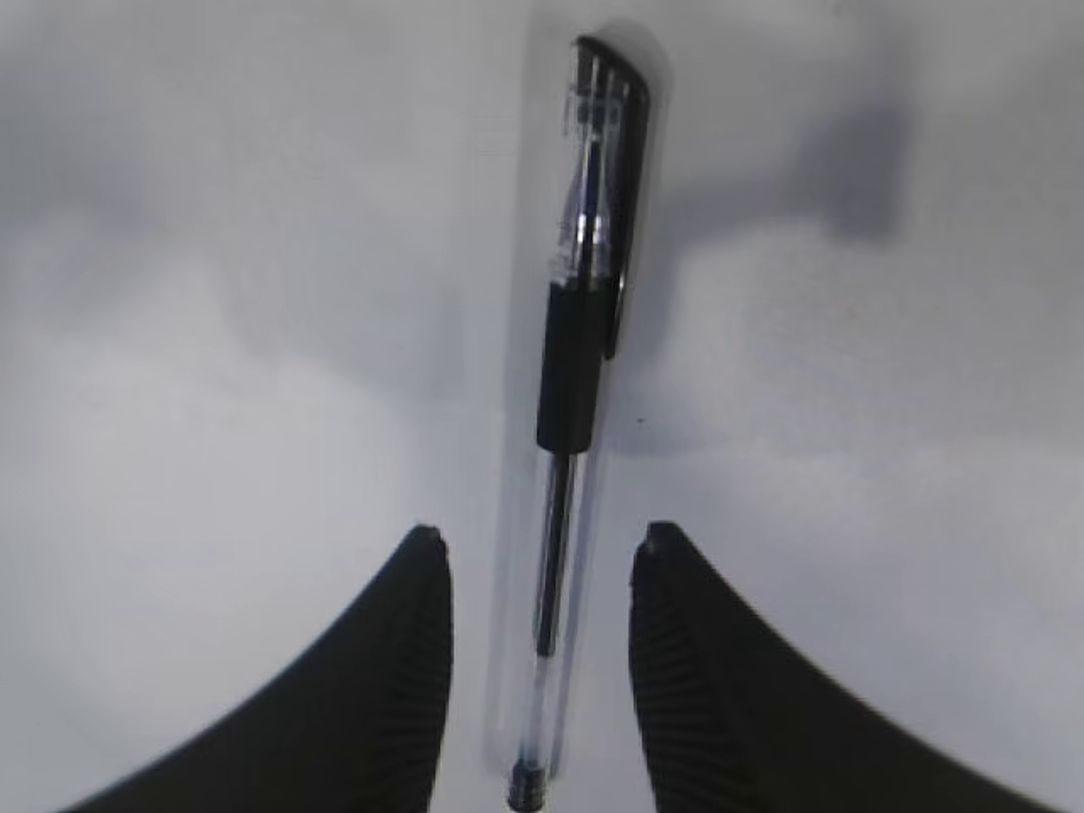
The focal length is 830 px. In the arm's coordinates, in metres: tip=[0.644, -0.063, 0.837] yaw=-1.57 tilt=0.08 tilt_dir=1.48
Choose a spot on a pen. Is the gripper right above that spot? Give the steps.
Pen: at (607, 92)
Spot straight below the gripper: (547, 450)
Offset right in the image ≈ 0.009 m
Offset up in the image ≈ 0.060 m
Image right, in the arm's axes = (cos(yaw), sin(yaw)) = (cos(-1.57), sin(-1.57)) = (0.001, -1.000)
Image up, in the arm's axes = (-sin(yaw), cos(yaw)) = (1.000, 0.001)
Move = offset right · image right + offset up · image up = 0.009 · (0.001, -1.000) + 0.060 · (1.000, 0.001) = (0.060, -0.009) m
New position = tip + move = (0.644, -0.063) + (0.060, -0.009) = (0.704, -0.072) m
Length of the move = √(0.060² + (-0.009)²) = 0.061 m
Lined up (within 0.02 m)? 0.061 ≥ 0.02, so no
